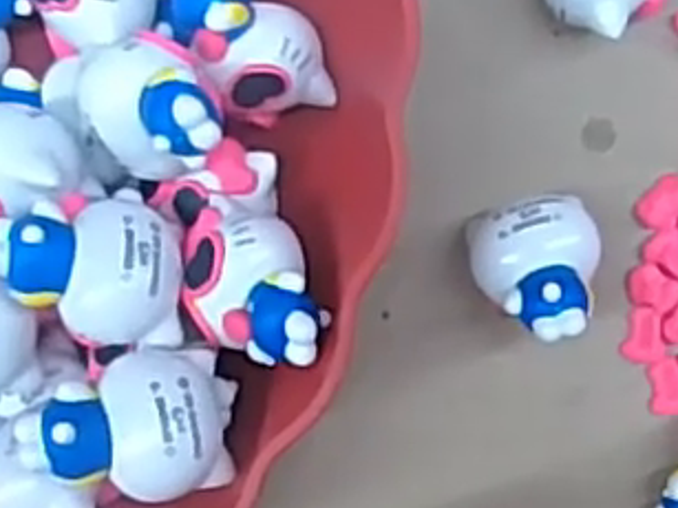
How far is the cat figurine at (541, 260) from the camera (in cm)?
26.4
